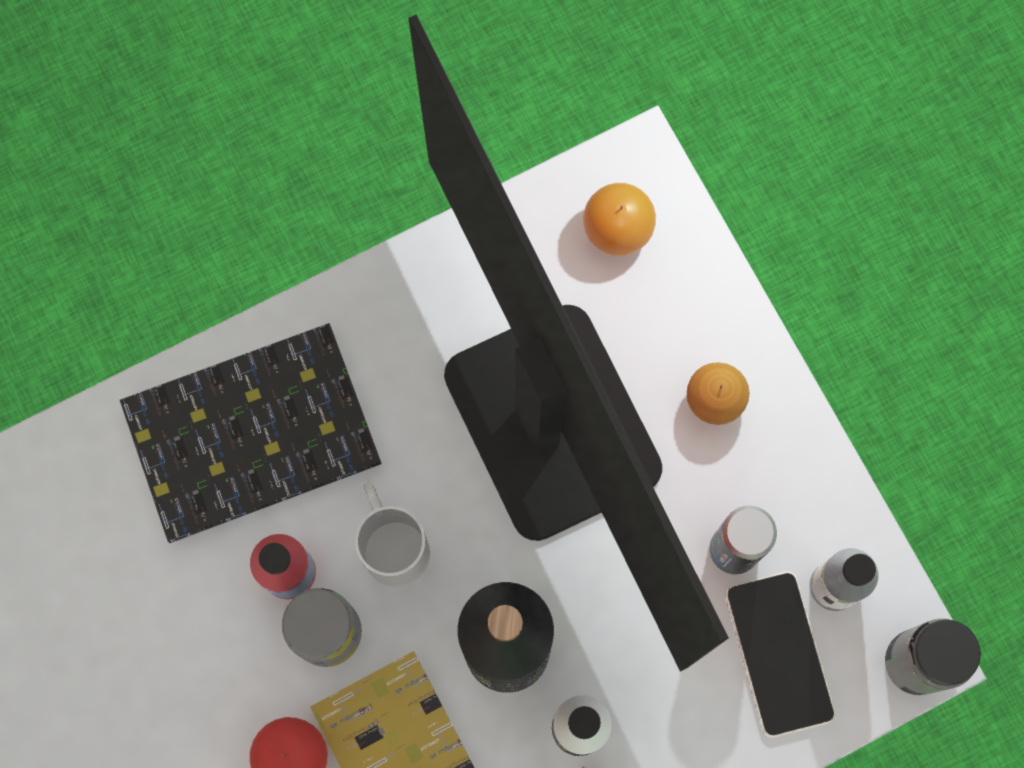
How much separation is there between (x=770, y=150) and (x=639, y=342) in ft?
2.65

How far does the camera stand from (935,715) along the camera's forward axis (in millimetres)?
2468

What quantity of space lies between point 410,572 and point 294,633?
5.15 inches

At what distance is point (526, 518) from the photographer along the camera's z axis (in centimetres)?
188.5

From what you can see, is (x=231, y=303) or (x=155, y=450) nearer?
(x=155, y=450)

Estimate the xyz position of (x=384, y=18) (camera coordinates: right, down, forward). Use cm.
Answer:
(-19.1, -54.6, 269.6)

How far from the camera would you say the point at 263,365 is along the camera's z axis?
1919 millimetres

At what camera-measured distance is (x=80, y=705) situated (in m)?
1.85

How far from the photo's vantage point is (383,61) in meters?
2.68

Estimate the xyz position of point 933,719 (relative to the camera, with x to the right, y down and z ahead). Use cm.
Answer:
(57.6, 45.9, 246.7)

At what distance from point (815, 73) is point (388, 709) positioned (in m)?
1.29

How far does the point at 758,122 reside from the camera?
265.7cm

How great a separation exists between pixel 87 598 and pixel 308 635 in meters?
0.27

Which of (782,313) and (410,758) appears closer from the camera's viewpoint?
(410,758)

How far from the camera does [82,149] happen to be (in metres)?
2.65

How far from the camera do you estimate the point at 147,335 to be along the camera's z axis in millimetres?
2590
